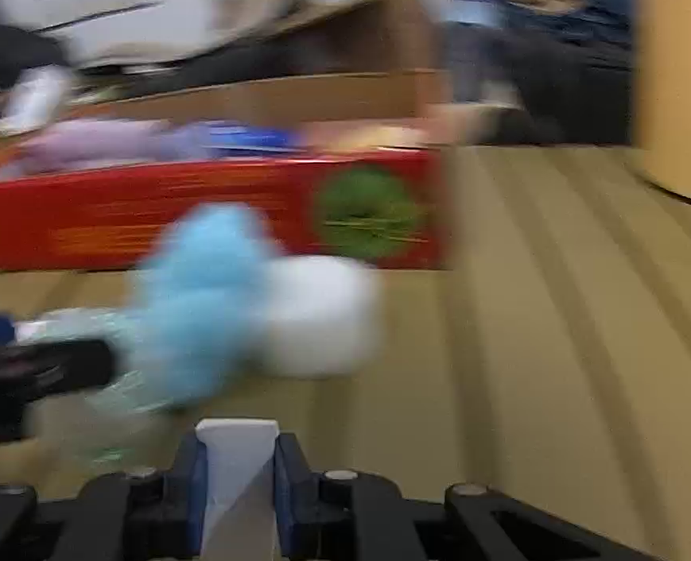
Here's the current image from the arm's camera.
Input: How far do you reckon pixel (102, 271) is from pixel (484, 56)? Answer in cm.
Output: 47.1 centimeters
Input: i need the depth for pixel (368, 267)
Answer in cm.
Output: 32.8 centimeters
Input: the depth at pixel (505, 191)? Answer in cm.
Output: 41.6 centimeters
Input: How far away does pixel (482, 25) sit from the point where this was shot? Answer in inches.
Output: 24.5 inches
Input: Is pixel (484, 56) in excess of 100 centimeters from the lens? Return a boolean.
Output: False
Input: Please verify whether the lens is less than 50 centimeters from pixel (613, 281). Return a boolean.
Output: True
